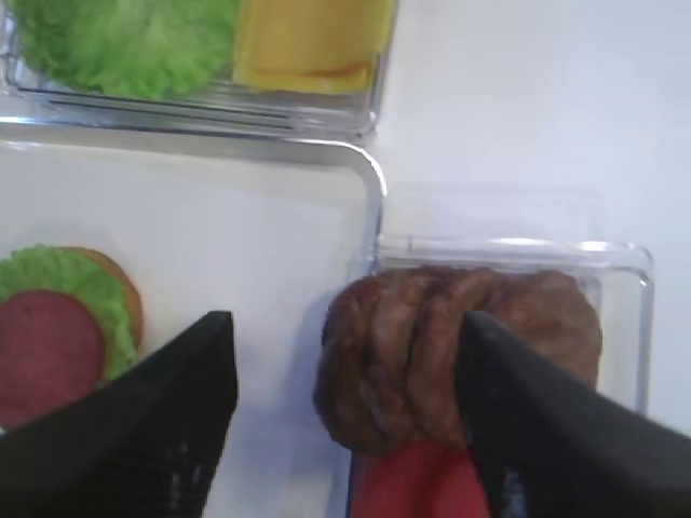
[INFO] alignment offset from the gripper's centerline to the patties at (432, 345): Right by 4 cm; down by 6 cm
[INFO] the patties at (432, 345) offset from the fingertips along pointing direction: 9 cm
